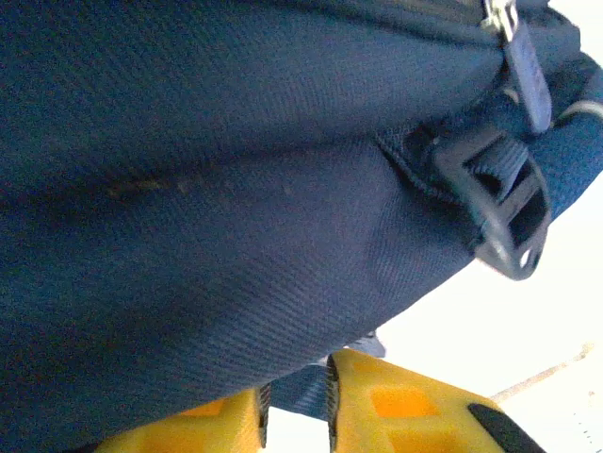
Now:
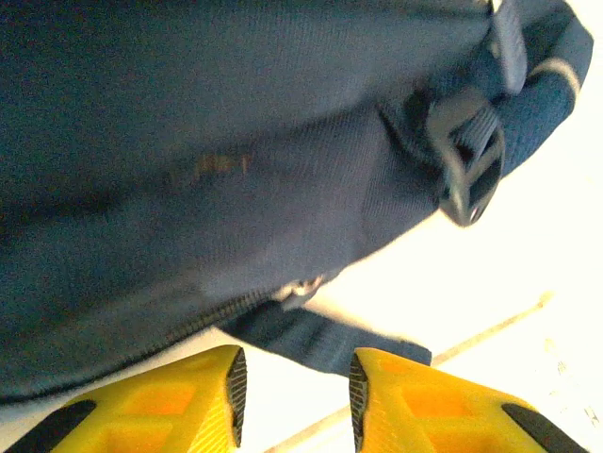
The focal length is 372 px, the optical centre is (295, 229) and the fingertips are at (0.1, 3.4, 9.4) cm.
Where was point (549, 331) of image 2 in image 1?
[594, 384]
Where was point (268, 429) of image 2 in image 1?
out of view
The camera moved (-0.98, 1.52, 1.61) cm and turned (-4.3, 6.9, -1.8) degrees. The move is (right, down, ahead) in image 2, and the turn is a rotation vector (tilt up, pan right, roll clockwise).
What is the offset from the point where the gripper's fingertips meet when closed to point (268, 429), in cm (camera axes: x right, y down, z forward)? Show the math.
Match in image 1: out of view, so can't triangulate
Depth by eye ≈ 16.6 cm
Right of the camera = (x - centre x) × depth / focal length = (268 - 295) × 16.6 / 372 = -1.2 cm
Down from the camera = (y - centre y) × depth / focal length = (429 - 229) × 16.6 / 372 = 8.9 cm
Offset = (right, down, depth) - fingertips = (-1.2, 8.9, 16.6) - (0.1, 3.4, 9.4) = (-1.3, 5.5, 7.2) cm
Would the fingertips close on that exact spot? no
